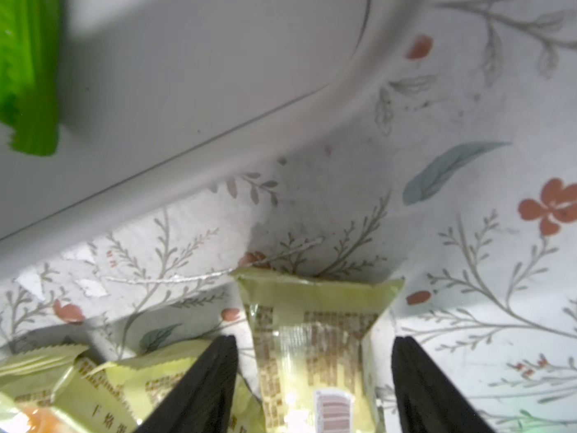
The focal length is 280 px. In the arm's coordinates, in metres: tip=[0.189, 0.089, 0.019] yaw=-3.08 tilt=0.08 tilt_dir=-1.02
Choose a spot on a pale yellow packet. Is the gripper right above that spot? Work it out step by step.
Pale yellow packet: pixel (315, 357)
Going straight down, the gripper lands at: (318, 350)
Offset right in the picture ~ -0.001 m
Offset up in the picture ~ -0.001 m
Picture right, in the arm's axes = (cos(yaw), sin(yaw)) = (cos(-3.08), sin(-3.08)) = (-0.998, -0.062)
Picture up, in the arm's axes = (-sin(yaw), cos(yaw)) = (0.062, -0.998)
Move = offset right * picture right + offset up * picture up = -0.001 * (-0.998, -0.062) + (-0.001) * (0.062, -0.998) = (0.001, 0.001) m
Goal = tip + move = (0.189, 0.089) + (0.001, 0.001) = (0.190, 0.090) m
Length of the move = sqrt(0.001**2 + 0.001**2) = 0.001 m
Lined up (within 0.02 m)? 0.001 < 0.02, so yes
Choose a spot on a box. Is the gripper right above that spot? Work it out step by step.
Box: pixel (191, 80)
Going straight down, the gripper lands at: (318, 350)
Offset right in the picture ~ -0.034 m
Offset up in the picture ~ 0.080 m
Picture right, in the arm's axes = (cos(yaw), sin(yaw)) = (cos(-3.08), sin(-3.08)) = (-0.998, -0.062)
Picture up, in the arm's axes = (-sin(yaw), cos(yaw)) = (0.062, -0.998)
Move = offset right * picture right + offset up * picture up = -0.034 * (-0.998, -0.062) + 0.080 * (0.062, -0.998) = (0.039, -0.078) m
Goal = tip + move = (0.189, 0.089) + (0.039, -0.078) = (0.228, 0.011) m
Length of the move = sqrt(0.039**2 + (-0.078)**2) = 0.087 m
Lined up (within 0.02 m)? 0.087 >= 0.02, so no
